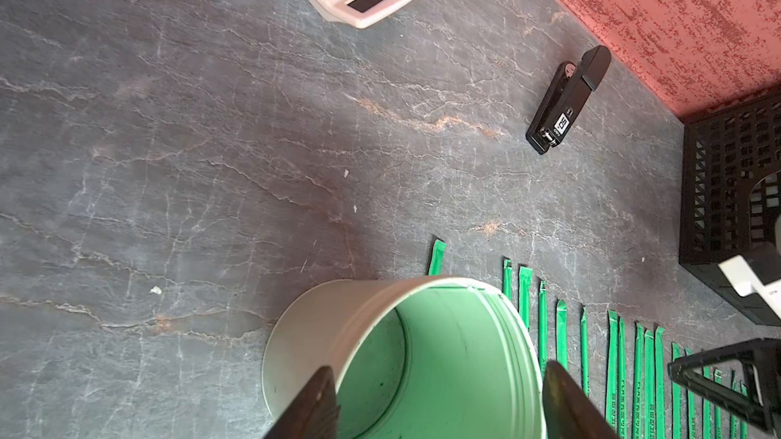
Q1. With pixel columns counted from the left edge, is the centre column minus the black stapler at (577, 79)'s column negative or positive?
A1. Negative

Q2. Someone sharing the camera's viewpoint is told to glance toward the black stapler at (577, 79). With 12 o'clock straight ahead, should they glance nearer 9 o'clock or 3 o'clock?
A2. 3 o'clock

